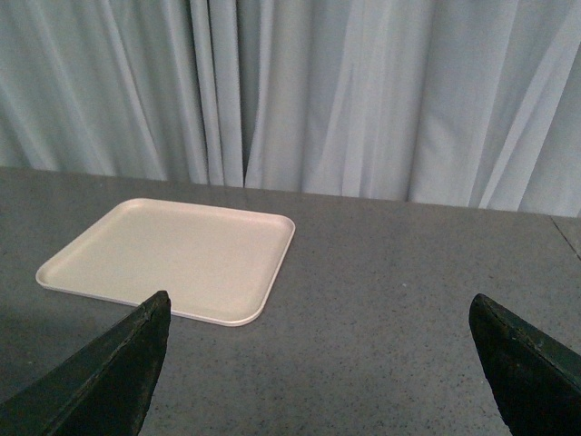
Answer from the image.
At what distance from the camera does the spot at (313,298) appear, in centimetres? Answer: That's 44.1cm.
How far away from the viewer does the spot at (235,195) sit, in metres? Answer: Roughly 0.675m from the viewpoint.
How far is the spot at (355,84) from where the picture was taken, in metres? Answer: 0.522m from the camera.
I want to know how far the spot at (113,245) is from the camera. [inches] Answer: It's 21.2in away.
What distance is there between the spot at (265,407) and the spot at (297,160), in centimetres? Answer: Just about 43.2cm.
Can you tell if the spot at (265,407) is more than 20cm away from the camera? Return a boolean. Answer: True
